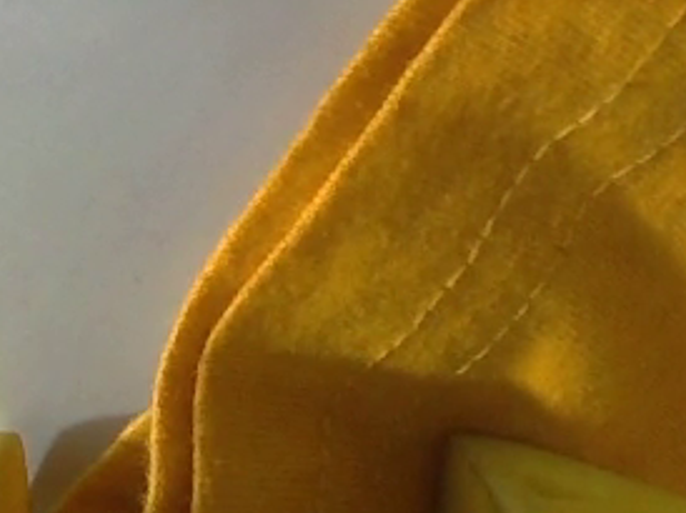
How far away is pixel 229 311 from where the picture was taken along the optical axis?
8.2cm

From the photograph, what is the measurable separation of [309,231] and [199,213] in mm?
11

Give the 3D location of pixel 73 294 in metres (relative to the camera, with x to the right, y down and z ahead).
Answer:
(-0.024, 0.003, 0.088)

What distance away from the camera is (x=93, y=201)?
0.277 feet

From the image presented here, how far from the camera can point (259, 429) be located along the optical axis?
8.5 cm

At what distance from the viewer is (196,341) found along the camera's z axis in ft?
0.278

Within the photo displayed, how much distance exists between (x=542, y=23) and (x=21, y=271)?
49 mm

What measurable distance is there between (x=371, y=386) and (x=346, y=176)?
19mm

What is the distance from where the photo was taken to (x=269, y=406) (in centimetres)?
8.5

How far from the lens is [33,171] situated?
0.271 feet

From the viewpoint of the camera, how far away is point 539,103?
7.7 cm

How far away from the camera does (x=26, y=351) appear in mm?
90

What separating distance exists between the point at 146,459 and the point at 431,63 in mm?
44

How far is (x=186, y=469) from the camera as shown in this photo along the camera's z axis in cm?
8.7

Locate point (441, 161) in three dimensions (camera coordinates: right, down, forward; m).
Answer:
(0.008, -0.008, 0.079)

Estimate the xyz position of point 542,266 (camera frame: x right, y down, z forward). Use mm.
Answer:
(16, 1, 83)

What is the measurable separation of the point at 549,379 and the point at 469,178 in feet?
0.065
